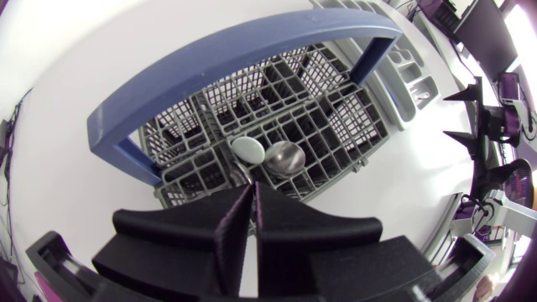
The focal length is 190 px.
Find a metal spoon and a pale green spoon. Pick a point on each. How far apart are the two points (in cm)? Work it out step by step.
Metal spoon: pixel (285, 157), depth: about 12.8 cm
Pale green spoon: pixel (247, 150), depth: about 12.6 cm
Offset across the image: about 2.6 cm
Depth offset = 12.8 - 12.6 = 0.2 cm
Total distance = sqrt(offset across the image^2 + depth offset^2) = sqrt(2.6^2 + 0.2^2) = 2.6 cm
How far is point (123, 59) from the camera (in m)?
0.30
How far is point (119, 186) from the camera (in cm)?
22.8
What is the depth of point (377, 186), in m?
0.27
